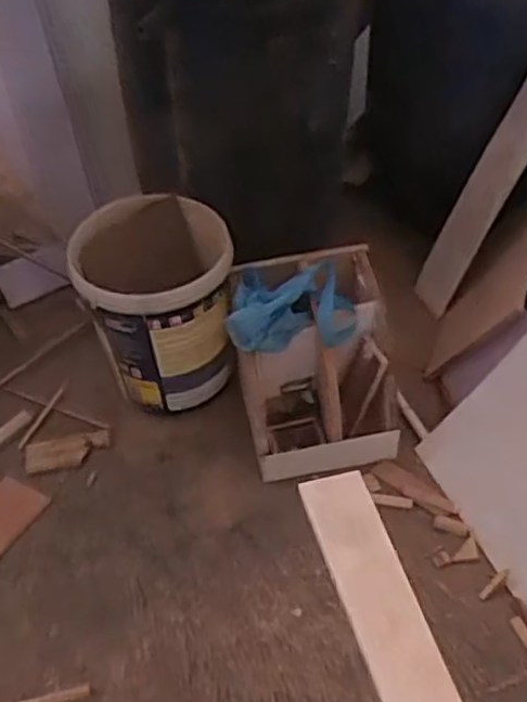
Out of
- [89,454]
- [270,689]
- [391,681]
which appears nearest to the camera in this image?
[391,681]

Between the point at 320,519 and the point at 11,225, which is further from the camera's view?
the point at 11,225

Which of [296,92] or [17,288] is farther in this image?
[17,288]

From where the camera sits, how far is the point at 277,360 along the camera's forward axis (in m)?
1.48

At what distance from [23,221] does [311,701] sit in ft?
4.31

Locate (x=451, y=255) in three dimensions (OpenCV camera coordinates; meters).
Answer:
(0.439, -0.218, 1.724)

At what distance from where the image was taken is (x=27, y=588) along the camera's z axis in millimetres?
1322

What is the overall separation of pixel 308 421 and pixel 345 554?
1.03 metres

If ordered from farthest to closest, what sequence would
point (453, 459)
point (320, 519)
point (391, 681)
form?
point (453, 459) → point (320, 519) → point (391, 681)

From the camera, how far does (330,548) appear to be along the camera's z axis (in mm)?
509

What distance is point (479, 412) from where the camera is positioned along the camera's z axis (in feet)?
4.38

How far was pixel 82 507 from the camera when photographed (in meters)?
1.46

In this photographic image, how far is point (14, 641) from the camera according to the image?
4.172 feet

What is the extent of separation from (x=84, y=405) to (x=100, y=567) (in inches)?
18.06

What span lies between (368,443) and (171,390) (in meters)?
0.42

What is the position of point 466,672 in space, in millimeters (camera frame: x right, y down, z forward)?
(351, 554, 1180)

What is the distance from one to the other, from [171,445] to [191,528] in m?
0.20

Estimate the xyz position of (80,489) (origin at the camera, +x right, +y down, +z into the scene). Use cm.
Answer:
(-37.7, 28.7, 148.3)

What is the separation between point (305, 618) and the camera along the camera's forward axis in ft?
4.18

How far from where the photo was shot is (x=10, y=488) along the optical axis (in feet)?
4.83

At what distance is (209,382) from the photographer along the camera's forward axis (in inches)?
61.99

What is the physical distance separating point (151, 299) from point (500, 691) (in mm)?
908

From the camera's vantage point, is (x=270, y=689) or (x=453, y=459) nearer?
(x=270, y=689)
